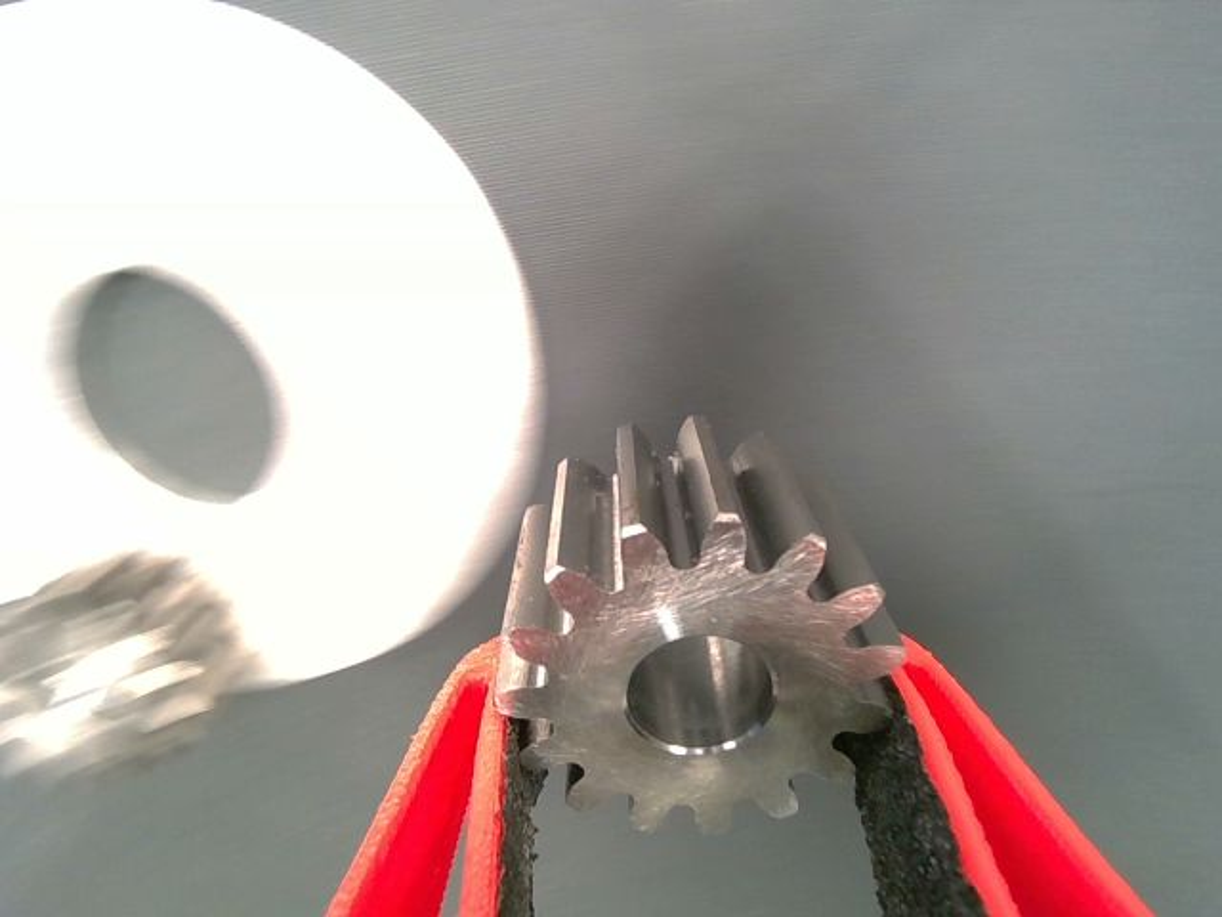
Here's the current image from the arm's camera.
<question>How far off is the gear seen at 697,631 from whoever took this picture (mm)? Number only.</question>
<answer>70</answer>
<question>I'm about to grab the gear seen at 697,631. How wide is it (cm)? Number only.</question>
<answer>4</answer>
